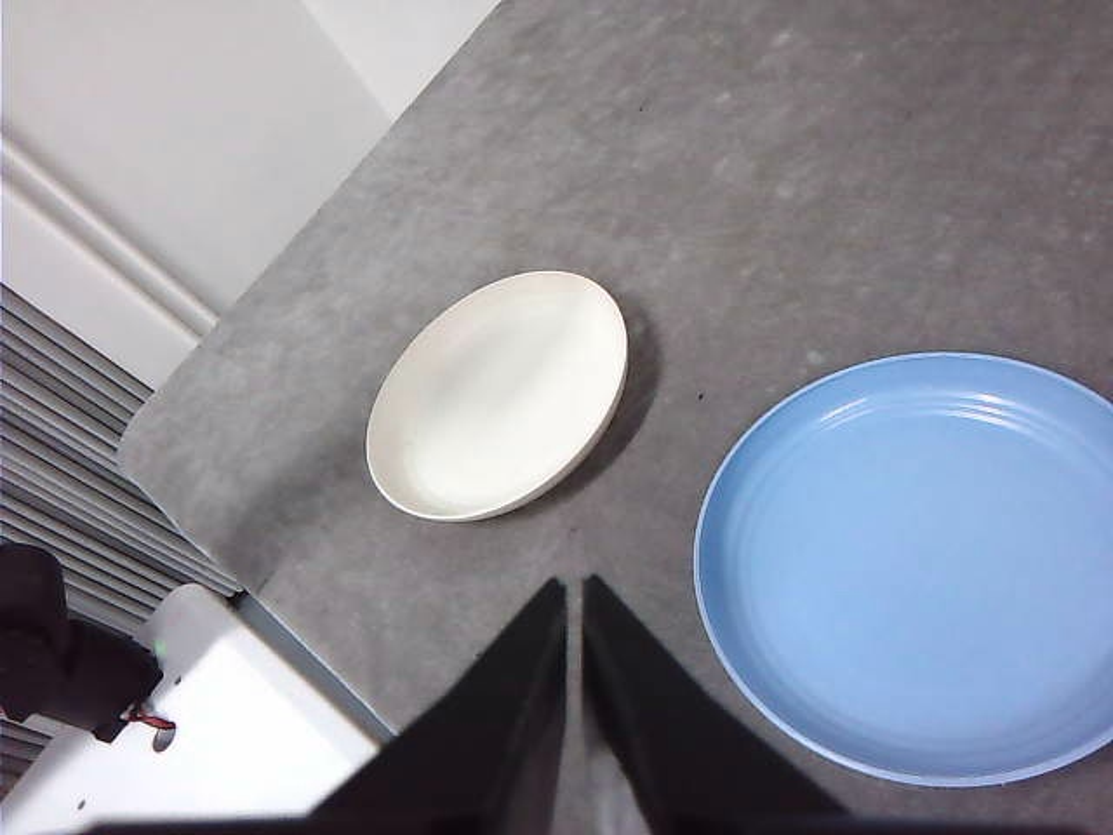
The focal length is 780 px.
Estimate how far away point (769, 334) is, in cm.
46.7
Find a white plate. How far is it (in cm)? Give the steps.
Position in the image: (496, 400)
Endpoints: (393, 502), (604, 292)
Size in pixels = √((604 - 393)² + (502 - 292)²) = 298 px
Real size ≈ 19.3 cm
Depth = focal length × real size / size in pixels = 780 × 19.3 / 298 = 50.5 cm
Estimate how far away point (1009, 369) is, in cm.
36.5
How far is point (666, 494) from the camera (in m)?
0.438
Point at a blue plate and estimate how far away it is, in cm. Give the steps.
Position in the image: (906, 529)
Endpoints: (904, 355), (904, 781)
Size in pixels = 781 - 355 = 426 px
Real size ≈ 19.6 cm
Depth = focal length × real size / size in pixels = 780 × 19.6 / 426 = 35.9 cm
